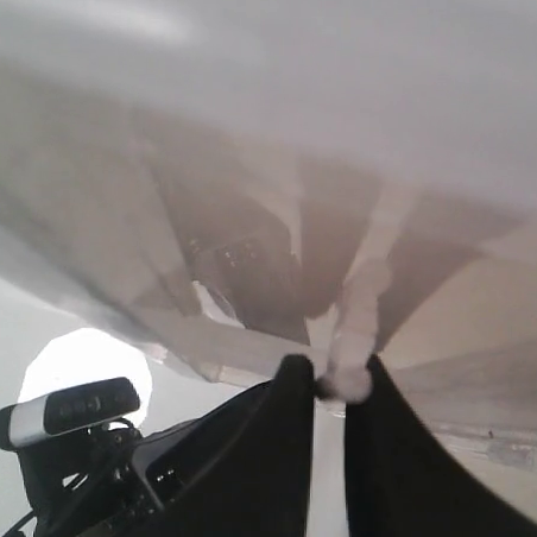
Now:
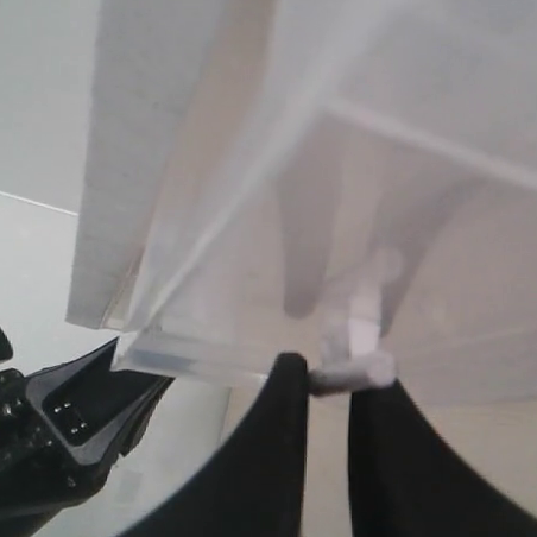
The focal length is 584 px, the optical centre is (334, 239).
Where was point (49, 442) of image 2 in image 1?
[150, 510]
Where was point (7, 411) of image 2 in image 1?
[117, 476]
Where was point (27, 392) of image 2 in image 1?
[134, 459]
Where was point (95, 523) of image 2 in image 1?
hidden
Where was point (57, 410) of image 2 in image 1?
[159, 478]
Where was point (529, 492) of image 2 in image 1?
out of view
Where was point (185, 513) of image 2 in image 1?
on the gripper
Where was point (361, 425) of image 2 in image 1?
on the gripper
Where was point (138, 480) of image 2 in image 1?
hidden
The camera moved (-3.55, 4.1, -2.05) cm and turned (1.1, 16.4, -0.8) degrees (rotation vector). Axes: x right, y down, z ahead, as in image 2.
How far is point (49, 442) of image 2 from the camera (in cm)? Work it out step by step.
Match in image 1: (150, 510)
Lens distortion: small
Corrected for the turn = (150, 510) rotated by (-1.1, -16.4, 0.8) degrees = (-66, 562)
Parallax in y = 562 - 442 = 120 px
Pixels from centre = 562 - 239 = 323 px
Depth = (focal length * move down - pixels from centre * move ahead) / parallax = (584 * 4.1 - 323 * (-2.05)) / 120 = (2394.4 - (-662.15)) / 120 = 3056.55 / 120 = 25.5 cm
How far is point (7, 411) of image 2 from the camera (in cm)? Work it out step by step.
Match in image 1: (117, 476)
Lens distortion: small
Corrected for the turn = (117, 476) rotated by (-1.1, -16.4, 0.8) degrees = (-110, 527)
Parallax in x = -110 - 7 = -117 px
Pixels from centre = -110 - 334 = -444 px
Depth = (focal length * move right - pixels from centre * move ahead) / parallax = (584 * (-3.55) - (-444) * (-2.05)) / (-117) = (-2073.2 - 910.2) / (-117) = -2983.4 / (-117) = 25.5 cm
